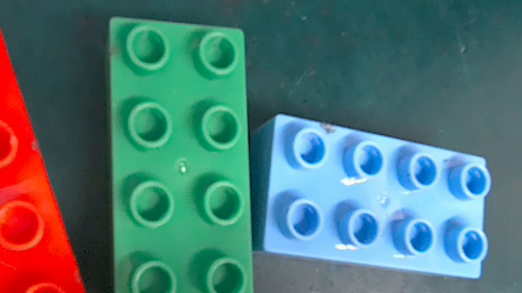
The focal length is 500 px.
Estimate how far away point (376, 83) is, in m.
0.149
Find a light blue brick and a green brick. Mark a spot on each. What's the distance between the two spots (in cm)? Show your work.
Light blue brick: at (368, 199), depth ≈ 12.6 cm
Green brick: at (178, 65), depth ≈ 11.4 cm
Gap in the image plane ≈ 5.4 cm
Depth gap = 12.6 - 11.4 = 1.2 cm
Distance = √(gap in the image plane² + depth gap²) = √(5.4² + 1.2²) = 5.5 cm
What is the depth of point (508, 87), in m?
0.164
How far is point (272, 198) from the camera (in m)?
0.118
